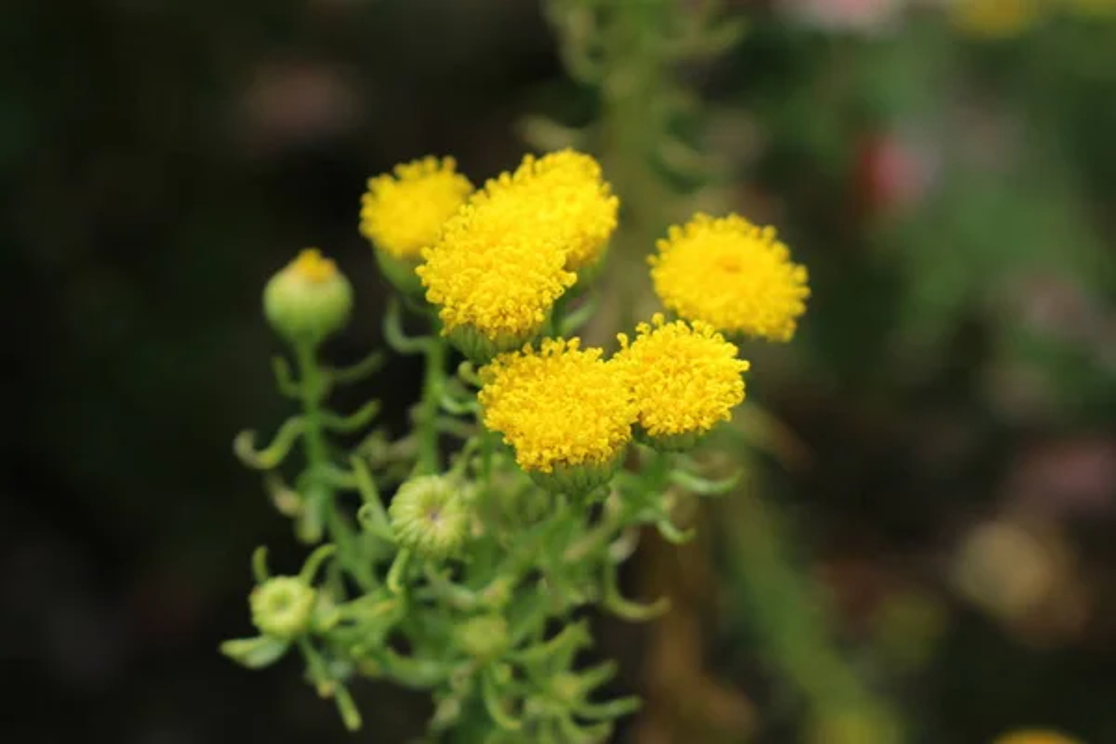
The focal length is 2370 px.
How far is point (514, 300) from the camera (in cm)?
13.3
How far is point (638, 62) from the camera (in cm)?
19.2
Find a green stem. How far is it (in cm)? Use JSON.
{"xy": [313, 441], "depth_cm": 14.9}
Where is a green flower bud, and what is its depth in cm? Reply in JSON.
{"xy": [307, 298], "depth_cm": 14.9}
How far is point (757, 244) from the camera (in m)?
0.146
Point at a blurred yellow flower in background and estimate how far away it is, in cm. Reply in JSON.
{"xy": [730, 278], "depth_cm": 14.3}
